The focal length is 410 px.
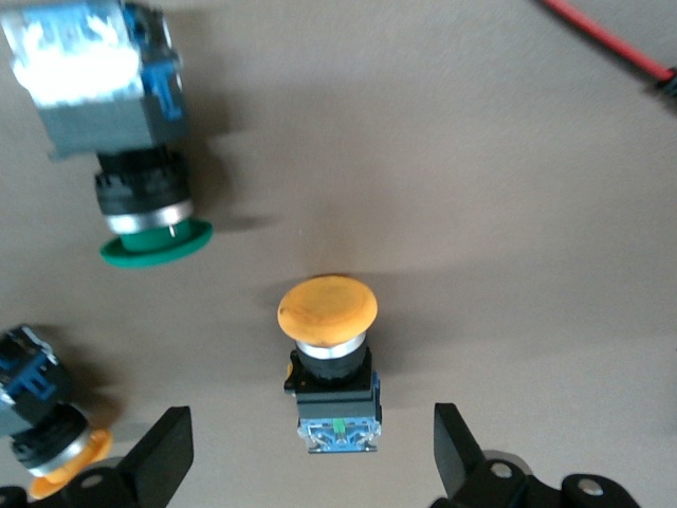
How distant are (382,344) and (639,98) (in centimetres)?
13.7

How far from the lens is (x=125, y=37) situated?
4.48 inches

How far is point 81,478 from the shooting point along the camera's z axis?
0.102 meters

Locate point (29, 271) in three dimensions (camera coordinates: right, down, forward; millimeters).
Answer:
(-138, 6, 179)

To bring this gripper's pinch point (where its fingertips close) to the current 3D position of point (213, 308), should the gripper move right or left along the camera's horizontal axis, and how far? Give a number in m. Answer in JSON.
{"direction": "left", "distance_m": 0.048}

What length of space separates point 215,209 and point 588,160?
14.3 cm

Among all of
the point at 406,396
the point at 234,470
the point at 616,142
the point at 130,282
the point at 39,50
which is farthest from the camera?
the point at 234,470

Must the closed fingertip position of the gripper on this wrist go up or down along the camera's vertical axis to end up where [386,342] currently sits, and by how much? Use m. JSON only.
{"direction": "up", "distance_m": 0.023}

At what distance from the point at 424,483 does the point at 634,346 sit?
136 mm

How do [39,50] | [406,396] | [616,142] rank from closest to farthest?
[39,50]
[616,142]
[406,396]

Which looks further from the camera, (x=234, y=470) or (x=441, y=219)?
(x=234, y=470)

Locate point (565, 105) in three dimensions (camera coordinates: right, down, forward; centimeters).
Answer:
(7.7, -5.3, 14.1)

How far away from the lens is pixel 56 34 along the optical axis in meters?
0.112

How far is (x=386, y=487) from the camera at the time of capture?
24.3 cm

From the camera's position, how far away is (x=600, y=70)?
0.135 m

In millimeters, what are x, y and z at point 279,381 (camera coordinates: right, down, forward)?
(-31, 62, 206)

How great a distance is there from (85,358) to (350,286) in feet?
0.467

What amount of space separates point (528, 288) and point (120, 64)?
0.170m

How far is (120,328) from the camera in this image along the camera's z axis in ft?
0.634

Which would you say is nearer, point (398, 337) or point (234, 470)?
point (398, 337)

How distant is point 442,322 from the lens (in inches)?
7.31

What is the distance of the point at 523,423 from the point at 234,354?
154 mm

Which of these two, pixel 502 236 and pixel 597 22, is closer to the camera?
pixel 597 22

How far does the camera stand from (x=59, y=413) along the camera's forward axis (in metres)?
0.200

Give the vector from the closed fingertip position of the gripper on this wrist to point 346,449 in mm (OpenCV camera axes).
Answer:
(12, 24, 21)

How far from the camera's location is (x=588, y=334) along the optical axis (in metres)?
0.186

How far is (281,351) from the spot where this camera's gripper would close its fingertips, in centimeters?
4.2
